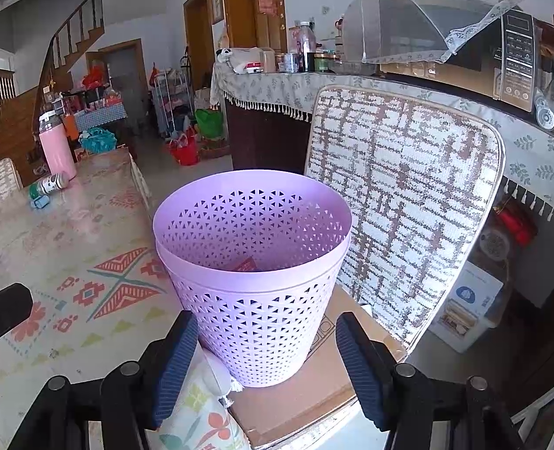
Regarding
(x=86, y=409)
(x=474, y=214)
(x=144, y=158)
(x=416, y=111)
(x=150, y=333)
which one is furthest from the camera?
(x=144, y=158)

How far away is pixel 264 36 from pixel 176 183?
5.955 ft

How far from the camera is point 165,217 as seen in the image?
28.3 cm

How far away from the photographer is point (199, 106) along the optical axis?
341.5 centimetres

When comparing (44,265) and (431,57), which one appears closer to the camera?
(44,265)

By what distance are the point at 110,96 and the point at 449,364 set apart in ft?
11.74

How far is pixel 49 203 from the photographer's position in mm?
413

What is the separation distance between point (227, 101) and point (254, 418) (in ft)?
5.44

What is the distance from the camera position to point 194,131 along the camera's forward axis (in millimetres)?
2922

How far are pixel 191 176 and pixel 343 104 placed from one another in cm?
211.7

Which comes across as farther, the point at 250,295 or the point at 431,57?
the point at 431,57

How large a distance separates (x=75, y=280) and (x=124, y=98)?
5.16 meters

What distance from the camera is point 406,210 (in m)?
0.43

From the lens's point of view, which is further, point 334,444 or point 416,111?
point 334,444

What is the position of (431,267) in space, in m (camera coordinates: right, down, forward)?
(0.264, 0.068, 0.399)

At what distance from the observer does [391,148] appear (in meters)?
0.42

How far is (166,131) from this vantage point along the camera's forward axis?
367.0cm

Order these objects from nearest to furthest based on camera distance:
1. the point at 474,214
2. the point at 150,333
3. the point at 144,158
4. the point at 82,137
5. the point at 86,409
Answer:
the point at 86,409
the point at 150,333
the point at 474,214
the point at 82,137
the point at 144,158

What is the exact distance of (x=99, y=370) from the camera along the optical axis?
14.3 centimetres

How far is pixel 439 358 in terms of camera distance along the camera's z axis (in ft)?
2.67

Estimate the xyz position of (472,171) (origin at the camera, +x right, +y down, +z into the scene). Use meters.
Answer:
(0.291, -0.085, 0.317)

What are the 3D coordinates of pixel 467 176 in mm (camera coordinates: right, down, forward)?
(284, -79, 324)

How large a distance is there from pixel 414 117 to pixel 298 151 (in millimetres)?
1323
